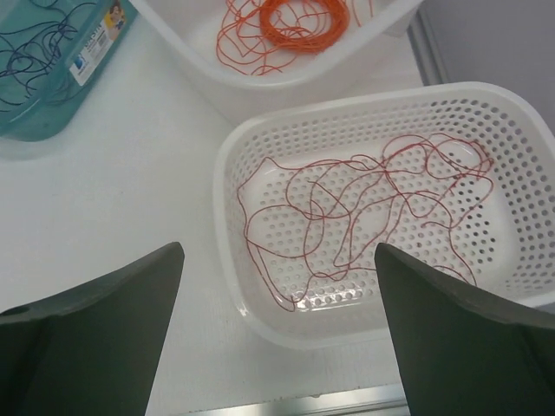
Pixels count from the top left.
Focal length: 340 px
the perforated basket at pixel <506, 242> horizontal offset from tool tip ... right 0.272 m
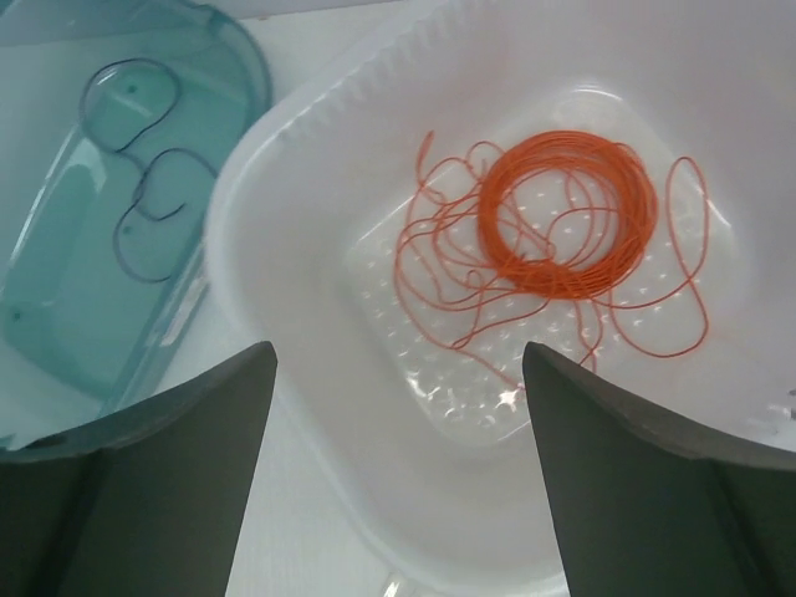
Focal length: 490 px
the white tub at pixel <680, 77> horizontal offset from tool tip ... right 0.195 m
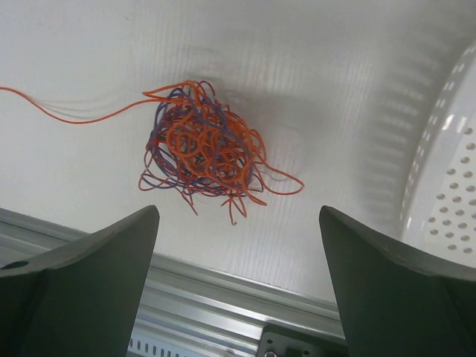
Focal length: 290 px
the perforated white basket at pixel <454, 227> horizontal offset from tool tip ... right 0.179 m
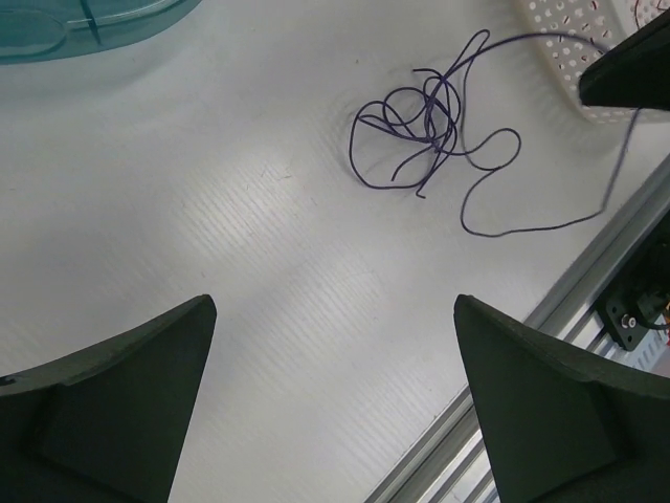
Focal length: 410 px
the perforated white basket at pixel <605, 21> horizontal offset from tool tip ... right 0.188 m
